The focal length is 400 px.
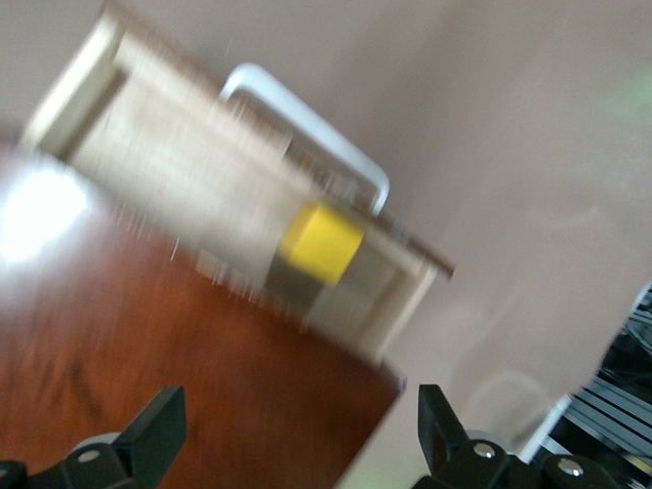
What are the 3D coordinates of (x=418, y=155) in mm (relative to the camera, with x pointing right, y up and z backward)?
(125, 120, -536)

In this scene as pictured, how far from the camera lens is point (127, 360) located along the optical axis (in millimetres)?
265

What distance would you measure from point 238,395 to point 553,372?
0.620 m

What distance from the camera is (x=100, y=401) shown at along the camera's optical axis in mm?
264

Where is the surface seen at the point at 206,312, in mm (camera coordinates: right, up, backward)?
(-83, -47, -276)

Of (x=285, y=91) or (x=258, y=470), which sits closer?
(x=258, y=470)

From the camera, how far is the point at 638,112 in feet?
2.114

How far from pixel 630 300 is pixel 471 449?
80.8 centimetres

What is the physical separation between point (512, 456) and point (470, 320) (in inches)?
21.24

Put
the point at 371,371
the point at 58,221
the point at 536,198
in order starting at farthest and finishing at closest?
the point at 536,198, the point at 371,371, the point at 58,221

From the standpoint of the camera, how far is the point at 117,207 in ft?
0.812

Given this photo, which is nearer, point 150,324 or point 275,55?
point 150,324

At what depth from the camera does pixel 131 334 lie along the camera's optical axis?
263mm

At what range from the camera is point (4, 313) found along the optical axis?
0.238 metres

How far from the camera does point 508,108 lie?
0.566 metres

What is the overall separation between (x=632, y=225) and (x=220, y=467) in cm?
75.6

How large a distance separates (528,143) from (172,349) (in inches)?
22.08

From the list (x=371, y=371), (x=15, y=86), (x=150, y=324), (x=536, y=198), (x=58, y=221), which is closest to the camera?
(x=58, y=221)

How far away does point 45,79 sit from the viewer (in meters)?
0.398

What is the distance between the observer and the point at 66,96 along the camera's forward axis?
25.5 centimetres

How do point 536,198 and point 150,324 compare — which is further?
point 536,198

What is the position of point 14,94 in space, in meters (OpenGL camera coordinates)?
(-0.307, 0.147, -0.393)

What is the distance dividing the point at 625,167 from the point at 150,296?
0.752 meters
